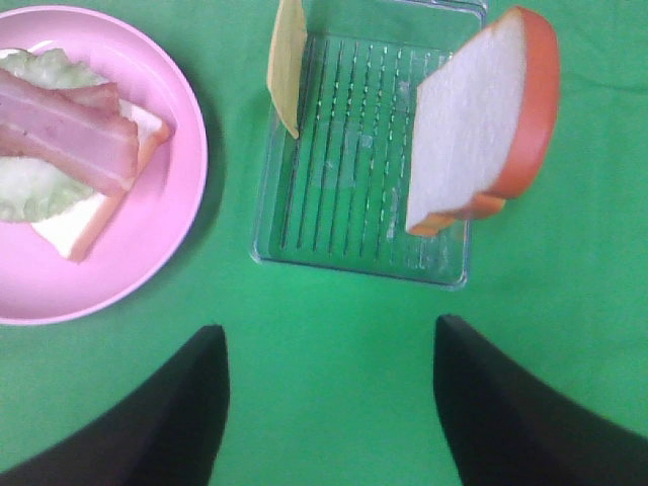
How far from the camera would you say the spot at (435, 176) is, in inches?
12.0 inches
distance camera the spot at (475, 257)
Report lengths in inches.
14.0 inches
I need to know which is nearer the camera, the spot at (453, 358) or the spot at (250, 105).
the spot at (453, 358)
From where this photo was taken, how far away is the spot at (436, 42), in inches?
15.2 inches
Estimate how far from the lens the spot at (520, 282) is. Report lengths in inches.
13.9 inches
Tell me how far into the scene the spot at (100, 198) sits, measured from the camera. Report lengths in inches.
13.0 inches
